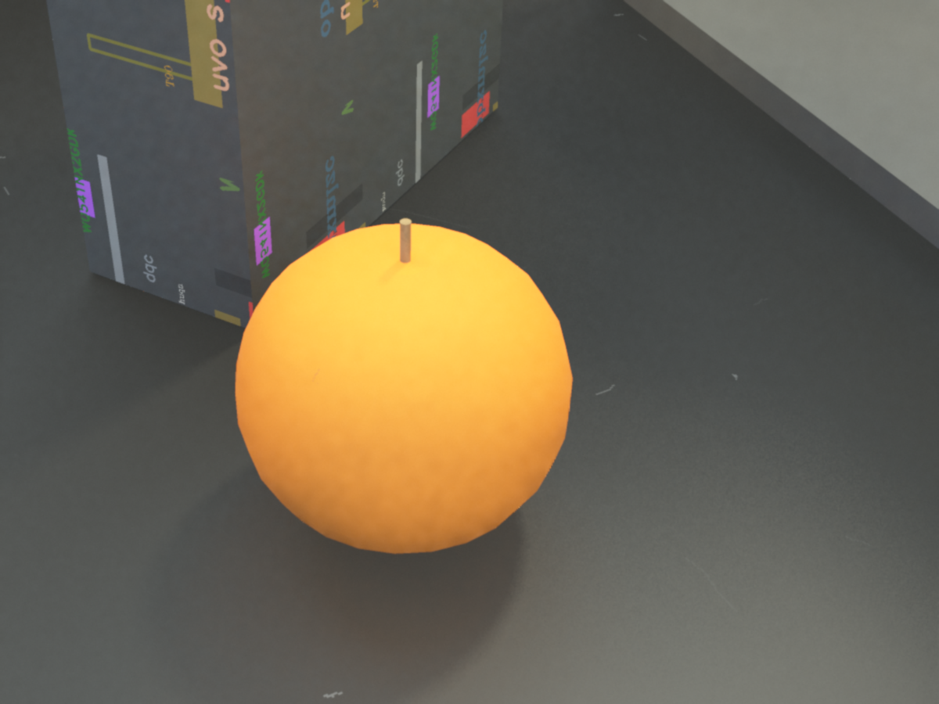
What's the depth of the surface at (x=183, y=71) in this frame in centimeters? ~36.8 cm
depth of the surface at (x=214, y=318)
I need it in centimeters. ~41.7 cm
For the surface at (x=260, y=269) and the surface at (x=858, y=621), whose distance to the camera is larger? The surface at (x=260, y=269)
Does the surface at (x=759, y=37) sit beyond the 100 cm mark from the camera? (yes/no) No
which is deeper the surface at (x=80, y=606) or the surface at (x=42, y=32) The surface at (x=42, y=32)
